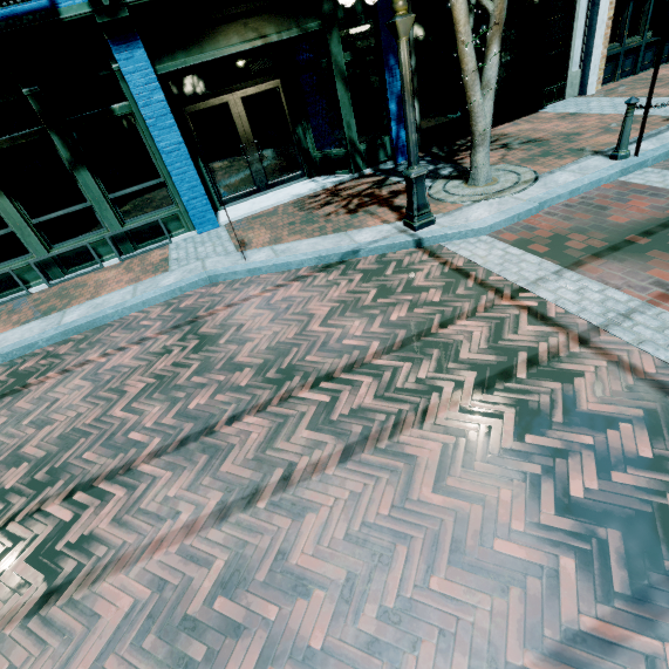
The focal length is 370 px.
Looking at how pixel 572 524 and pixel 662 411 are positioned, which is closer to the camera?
pixel 572 524

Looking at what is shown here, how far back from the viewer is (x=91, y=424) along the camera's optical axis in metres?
4.18

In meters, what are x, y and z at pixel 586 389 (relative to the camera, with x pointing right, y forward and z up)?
(2.07, 3.10, -0.45)

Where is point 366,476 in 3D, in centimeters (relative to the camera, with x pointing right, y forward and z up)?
(25, 293, -111)

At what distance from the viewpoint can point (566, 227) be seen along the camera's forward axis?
5201mm

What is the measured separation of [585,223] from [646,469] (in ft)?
12.6

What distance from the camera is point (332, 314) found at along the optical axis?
4.84 m

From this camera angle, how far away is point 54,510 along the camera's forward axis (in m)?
3.35

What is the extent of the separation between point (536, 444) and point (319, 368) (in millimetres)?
2137

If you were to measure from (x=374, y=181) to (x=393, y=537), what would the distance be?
25.4ft

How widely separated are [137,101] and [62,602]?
7588mm

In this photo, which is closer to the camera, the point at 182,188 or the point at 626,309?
the point at 626,309

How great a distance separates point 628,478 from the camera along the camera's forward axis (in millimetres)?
2491

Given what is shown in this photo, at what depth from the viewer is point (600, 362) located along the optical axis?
3.28 meters

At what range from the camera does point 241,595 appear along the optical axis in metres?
2.45

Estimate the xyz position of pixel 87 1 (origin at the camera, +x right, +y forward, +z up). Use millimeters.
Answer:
(-3969, 6006, 5341)

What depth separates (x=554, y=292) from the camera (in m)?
4.16

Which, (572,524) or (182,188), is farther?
(182,188)

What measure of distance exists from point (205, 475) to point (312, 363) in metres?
1.54

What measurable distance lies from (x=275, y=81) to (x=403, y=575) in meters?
9.56

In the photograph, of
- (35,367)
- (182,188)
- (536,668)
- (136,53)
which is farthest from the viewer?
(182,188)

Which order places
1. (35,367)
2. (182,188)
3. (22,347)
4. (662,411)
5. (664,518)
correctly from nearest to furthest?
1. (664,518)
2. (662,411)
3. (35,367)
4. (22,347)
5. (182,188)

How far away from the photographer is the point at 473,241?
5480 millimetres
